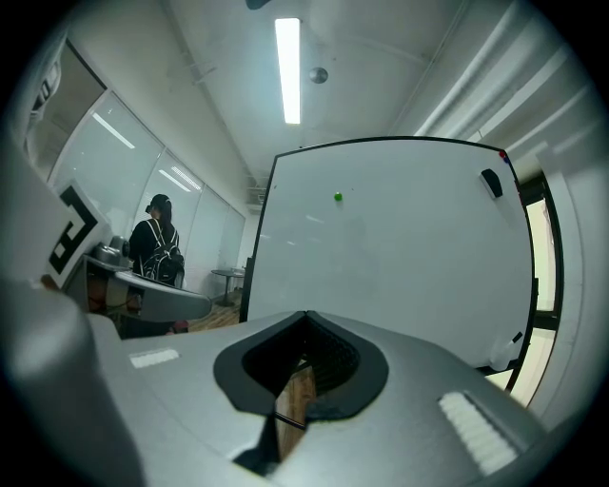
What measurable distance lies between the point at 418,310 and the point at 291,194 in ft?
2.172

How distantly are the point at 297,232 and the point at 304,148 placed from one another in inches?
18.04

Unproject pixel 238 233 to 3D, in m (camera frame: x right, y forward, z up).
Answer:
(-2.143, 4.271, 0.247)

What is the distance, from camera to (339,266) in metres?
0.487

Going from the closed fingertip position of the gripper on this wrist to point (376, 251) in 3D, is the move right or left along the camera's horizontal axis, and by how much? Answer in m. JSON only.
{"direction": "right", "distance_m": 0.238}

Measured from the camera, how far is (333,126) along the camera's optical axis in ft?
6.572

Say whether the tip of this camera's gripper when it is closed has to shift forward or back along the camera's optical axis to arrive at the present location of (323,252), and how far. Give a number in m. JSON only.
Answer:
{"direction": "forward", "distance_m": 0.414}

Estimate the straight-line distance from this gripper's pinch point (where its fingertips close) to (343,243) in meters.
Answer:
0.417

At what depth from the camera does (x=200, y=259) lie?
264.3 centimetres

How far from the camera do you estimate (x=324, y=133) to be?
86.12 inches

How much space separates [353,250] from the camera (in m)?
0.479

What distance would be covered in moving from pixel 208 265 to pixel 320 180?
134.43 inches

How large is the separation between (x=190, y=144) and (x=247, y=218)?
3.310 meters

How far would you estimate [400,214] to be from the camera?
0.439 metres

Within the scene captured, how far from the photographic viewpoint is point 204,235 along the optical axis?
2707 millimetres

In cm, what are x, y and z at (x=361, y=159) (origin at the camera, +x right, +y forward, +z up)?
(23.1, 53.9, 34.7)

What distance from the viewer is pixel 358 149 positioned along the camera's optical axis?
21.78 inches

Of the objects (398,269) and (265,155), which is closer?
(398,269)

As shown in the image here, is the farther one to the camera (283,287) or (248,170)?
(248,170)

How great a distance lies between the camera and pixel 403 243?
417 millimetres

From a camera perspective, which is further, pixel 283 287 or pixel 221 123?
pixel 221 123

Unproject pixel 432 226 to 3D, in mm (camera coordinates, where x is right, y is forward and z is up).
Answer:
(417, 386, 48)

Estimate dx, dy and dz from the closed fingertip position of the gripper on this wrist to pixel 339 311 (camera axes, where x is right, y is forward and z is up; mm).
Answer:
(117, 344, -184)

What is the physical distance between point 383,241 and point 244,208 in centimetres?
466.1

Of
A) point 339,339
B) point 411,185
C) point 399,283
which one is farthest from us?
point 411,185

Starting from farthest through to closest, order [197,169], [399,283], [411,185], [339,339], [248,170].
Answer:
[248,170] → [197,169] → [411,185] → [399,283] → [339,339]

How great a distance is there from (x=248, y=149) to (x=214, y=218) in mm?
1786
